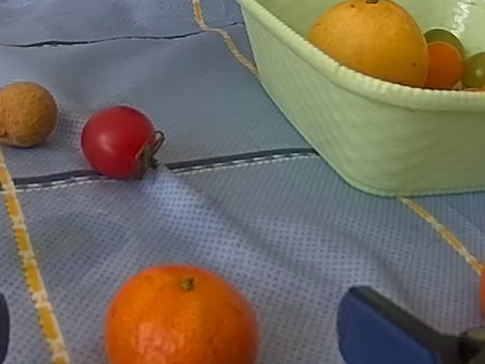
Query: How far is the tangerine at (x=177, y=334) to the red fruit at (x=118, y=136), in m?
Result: 0.111 m
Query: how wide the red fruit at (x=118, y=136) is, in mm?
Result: 29 mm
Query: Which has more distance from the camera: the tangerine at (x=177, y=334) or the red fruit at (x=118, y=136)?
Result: The red fruit
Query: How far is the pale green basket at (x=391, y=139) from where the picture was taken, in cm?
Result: 23.9 cm
